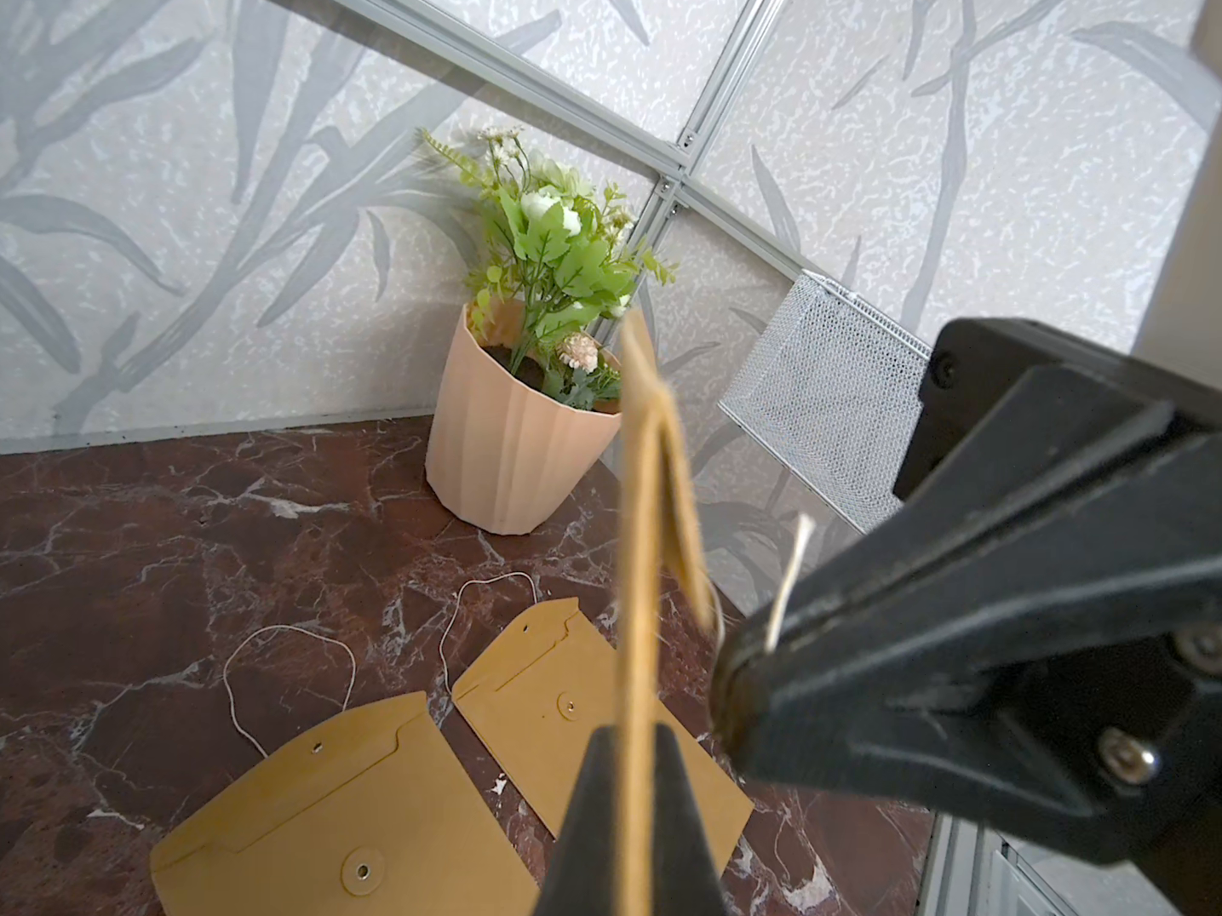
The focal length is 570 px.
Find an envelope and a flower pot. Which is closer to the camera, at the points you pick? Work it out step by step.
Envelope: at (356, 843), depth ≈ 35.5 cm
Flower pot: at (514, 445), depth ≈ 54.7 cm
Comparison: 35.5 < 54.7
Closer to the camera: envelope
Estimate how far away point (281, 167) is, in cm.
48.4
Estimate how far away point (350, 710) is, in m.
0.376
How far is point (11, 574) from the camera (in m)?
0.371
